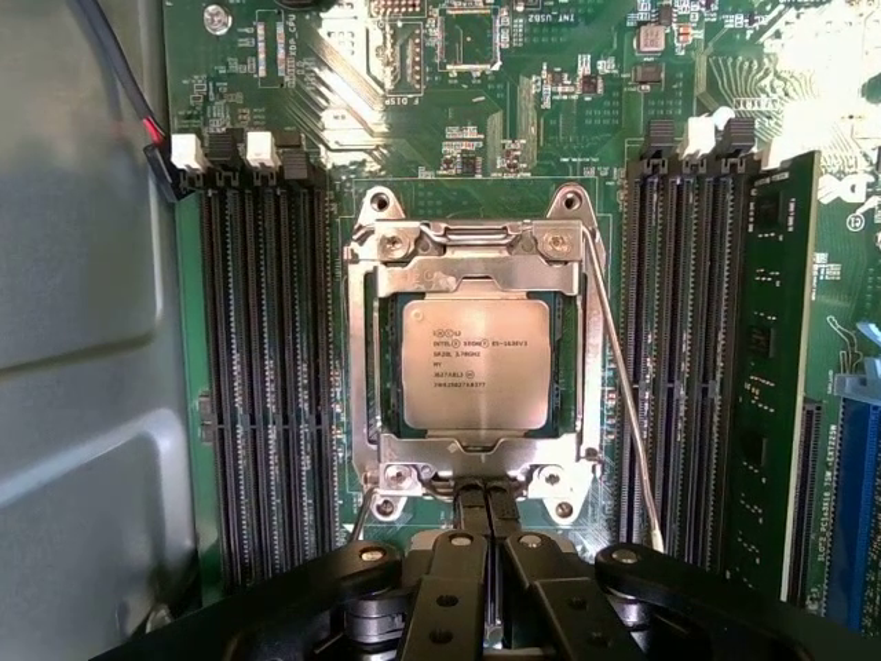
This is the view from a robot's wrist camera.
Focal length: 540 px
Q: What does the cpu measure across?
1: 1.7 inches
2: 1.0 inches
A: 1
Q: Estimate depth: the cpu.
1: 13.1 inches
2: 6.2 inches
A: 2
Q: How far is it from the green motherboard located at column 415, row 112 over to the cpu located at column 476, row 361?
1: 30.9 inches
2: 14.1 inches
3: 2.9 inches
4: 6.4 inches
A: 3
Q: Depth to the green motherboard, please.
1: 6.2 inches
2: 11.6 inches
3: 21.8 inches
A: 1
